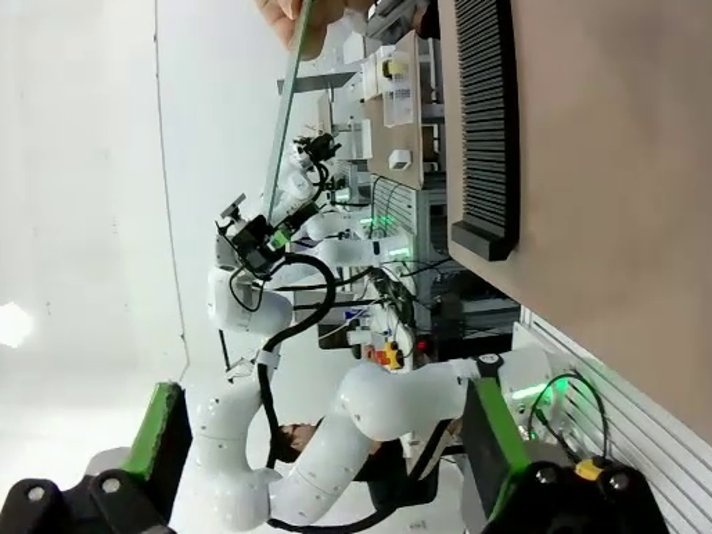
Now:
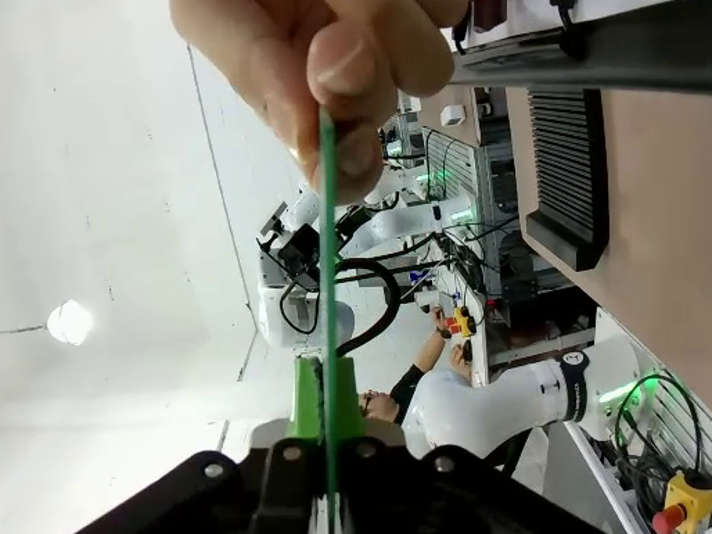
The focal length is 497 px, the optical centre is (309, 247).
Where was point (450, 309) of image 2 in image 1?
[381, 345]
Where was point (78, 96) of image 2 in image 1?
[45, 105]
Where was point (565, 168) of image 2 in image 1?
[486, 179]
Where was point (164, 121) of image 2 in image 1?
[124, 142]
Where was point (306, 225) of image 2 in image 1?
[261, 216]
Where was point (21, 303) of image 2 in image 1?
out of view
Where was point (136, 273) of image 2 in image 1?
[76, 289]
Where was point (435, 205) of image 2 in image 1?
[375, 241]
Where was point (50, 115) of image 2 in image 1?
[15, 120]
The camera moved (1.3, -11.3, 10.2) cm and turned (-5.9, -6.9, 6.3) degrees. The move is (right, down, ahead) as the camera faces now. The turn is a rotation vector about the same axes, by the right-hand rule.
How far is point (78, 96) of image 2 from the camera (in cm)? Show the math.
Match in image 1: (45, 105)
Lens distortion: too large to triangulate
Depth ≈ 435.8 cm
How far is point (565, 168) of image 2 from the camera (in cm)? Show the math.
Match in image 1: (486, 179)
Lens distortion: too large to triangulate
Depth ≈ 59.1 cm
